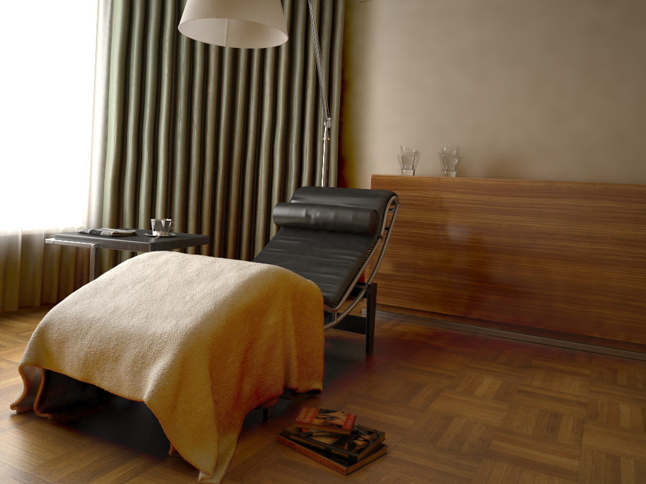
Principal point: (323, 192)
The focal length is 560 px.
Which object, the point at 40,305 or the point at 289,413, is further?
the point at 40,305

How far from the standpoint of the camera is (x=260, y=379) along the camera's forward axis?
1830 millimetres

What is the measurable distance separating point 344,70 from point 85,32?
69.5 inches

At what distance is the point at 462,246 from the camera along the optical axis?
3.26 metres

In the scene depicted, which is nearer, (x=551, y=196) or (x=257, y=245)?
(x=551, y=196)

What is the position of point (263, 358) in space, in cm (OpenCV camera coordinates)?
(-20, 55, 183)

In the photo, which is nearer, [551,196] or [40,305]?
[551,196]

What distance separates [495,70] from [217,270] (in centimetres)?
250

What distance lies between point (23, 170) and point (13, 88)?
1.43ft

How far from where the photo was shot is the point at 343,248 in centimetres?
274

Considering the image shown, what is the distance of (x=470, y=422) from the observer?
76.9 inches

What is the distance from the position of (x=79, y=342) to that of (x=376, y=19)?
3090 mm

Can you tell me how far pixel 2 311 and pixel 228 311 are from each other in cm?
192

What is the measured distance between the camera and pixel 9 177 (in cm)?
295

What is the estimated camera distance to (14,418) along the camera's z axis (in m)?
1.79

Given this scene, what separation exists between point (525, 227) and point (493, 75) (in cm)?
109

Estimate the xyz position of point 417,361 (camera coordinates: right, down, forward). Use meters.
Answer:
(0.44, 0.80, 2.62)

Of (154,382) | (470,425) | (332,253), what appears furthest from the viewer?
(332,253)

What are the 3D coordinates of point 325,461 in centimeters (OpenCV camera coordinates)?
(1, 77, 159)

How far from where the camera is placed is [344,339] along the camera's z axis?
2941mm

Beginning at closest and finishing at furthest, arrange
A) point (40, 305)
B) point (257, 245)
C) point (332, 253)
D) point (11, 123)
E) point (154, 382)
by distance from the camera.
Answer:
point (154, 382)
point (332, 253)
point (11, 123)
point (40, 305)
point (257, 245)

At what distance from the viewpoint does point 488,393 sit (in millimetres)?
2247

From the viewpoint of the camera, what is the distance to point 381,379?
234 centimetres
